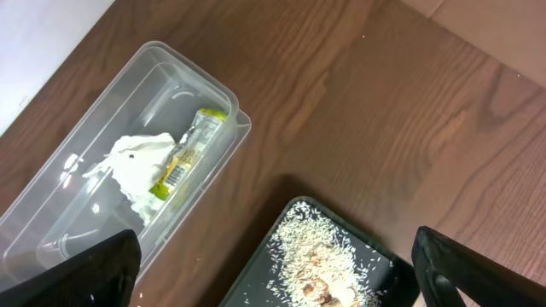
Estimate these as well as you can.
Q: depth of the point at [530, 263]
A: 14.3in.
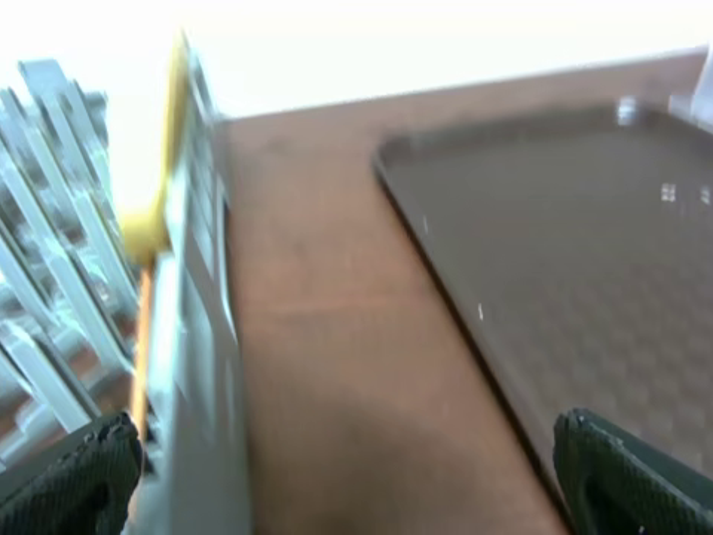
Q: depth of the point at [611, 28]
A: 24.1in.
